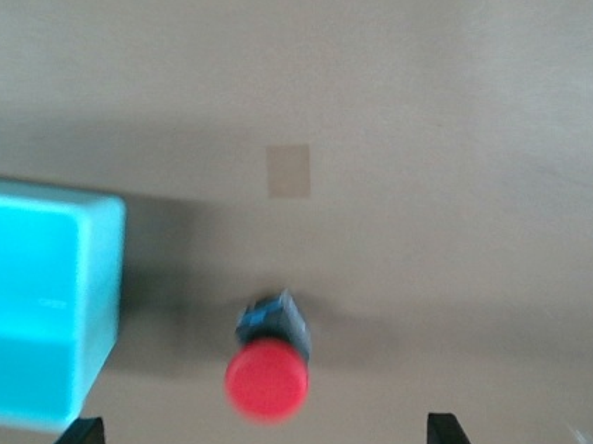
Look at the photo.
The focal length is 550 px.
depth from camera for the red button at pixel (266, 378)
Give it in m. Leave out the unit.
0.246

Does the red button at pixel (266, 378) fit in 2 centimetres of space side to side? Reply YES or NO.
NO

